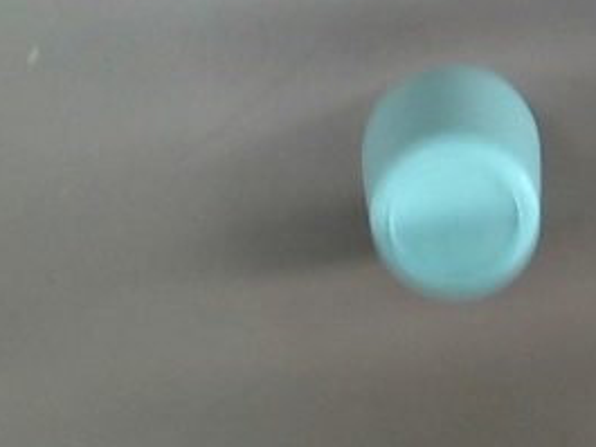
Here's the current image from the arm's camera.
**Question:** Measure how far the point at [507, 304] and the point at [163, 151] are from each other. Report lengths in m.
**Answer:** Around 0.159 m.

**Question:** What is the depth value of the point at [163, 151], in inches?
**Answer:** The depth is 14.6 in.

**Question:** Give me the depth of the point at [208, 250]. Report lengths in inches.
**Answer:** About 15.1 in.

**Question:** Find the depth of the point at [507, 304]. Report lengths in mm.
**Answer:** About 373 mm.

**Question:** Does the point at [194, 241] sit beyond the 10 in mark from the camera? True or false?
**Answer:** true

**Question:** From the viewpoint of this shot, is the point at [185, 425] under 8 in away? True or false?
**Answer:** false

